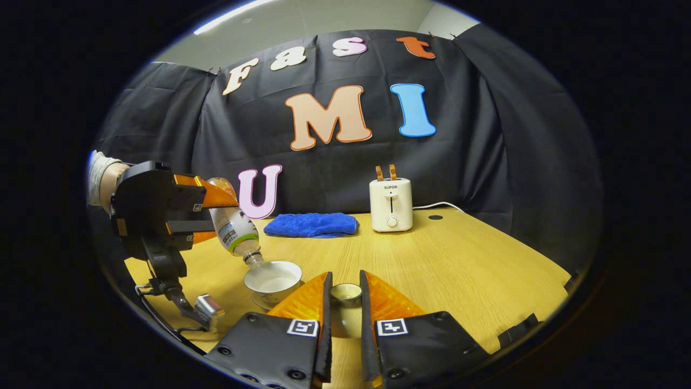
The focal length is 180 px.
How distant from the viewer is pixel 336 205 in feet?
2.787

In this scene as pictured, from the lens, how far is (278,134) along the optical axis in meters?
0.790

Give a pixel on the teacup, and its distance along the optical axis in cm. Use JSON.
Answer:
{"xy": [273, 280], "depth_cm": 20.0}

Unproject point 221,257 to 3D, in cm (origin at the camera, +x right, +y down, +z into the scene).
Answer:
(-34.3, 18.0, 35.6)

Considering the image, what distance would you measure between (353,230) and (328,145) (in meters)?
0.482

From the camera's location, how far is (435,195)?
2.345 ft

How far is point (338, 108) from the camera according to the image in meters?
0.720

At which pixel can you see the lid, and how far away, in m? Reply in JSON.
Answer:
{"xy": [345, 293], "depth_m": 0.116}

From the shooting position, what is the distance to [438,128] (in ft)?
2.118

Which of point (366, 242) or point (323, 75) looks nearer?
point (366, 242)

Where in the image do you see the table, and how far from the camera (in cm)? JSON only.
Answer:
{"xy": [459, 265], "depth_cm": 26.2}

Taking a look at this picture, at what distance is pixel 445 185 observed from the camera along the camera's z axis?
689 mm

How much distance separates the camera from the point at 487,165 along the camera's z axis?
0.588 m

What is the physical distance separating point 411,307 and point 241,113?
48.13 inches

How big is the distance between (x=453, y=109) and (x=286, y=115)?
0.829 meters

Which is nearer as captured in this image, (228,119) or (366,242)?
(366,242)

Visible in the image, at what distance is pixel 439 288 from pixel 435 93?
2.925ft

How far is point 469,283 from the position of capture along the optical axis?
0.643ft

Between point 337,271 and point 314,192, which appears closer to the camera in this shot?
point 337,271

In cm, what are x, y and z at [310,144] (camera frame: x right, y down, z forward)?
(-17.6, -29.8, 77.7)
